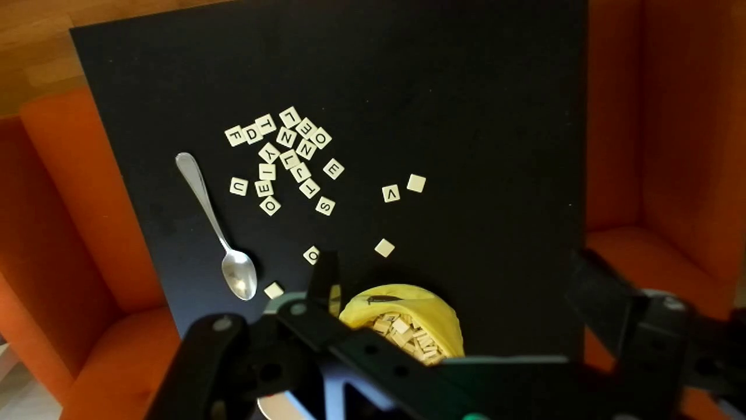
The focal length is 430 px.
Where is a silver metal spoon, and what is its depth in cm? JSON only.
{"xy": [235, 263], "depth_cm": 54.3}
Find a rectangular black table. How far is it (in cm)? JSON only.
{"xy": [496, 133], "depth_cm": 49.5}
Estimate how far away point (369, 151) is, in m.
0.501
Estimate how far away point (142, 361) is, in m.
0.975
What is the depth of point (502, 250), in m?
0.543
